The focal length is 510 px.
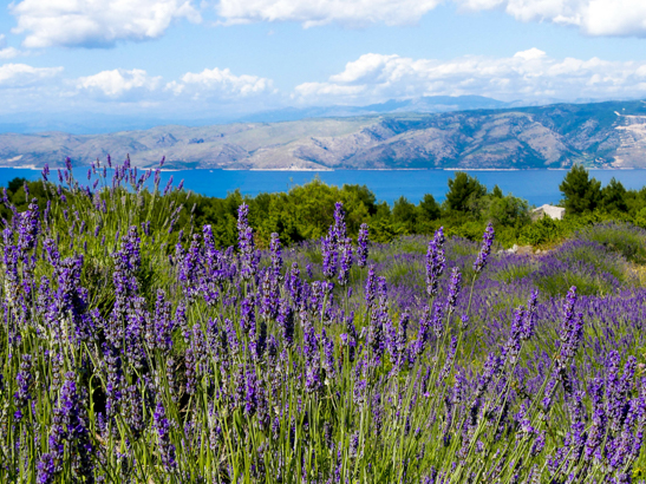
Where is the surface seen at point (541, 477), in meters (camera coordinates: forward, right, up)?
(1.71, 0.75, -0.80)

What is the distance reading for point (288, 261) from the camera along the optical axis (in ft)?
21.3

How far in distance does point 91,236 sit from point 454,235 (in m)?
6.76

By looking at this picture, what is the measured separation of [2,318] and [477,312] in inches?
148

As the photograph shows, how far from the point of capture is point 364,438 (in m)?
1.68

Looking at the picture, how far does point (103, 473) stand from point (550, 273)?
209 inches

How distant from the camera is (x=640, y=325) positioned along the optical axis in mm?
3652

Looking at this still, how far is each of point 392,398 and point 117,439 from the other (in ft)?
4.11

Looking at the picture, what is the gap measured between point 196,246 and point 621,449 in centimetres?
183

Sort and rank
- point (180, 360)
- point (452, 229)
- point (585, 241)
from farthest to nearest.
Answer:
point (452, 229), point (585, 241), point (180, 360)

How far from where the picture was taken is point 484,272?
6.43 meters

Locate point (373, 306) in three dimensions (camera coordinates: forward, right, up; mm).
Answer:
(2028, 203, -255)

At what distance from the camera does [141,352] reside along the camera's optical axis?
1753 mm

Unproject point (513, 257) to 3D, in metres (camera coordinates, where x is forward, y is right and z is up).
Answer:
(7.21, 2.74, -0.23)

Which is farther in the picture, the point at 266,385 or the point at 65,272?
the point at 266,385

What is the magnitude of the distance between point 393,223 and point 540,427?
28.0 feet

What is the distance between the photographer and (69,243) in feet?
13.9

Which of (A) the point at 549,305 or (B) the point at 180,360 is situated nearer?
(B) the point at 180,360

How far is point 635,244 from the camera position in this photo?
7.94 metres

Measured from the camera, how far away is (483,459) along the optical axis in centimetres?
167

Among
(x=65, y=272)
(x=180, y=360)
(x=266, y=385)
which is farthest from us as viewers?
(x=180, y=360)

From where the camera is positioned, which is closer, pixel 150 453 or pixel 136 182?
pixel 150 453

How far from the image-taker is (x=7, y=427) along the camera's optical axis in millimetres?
1710
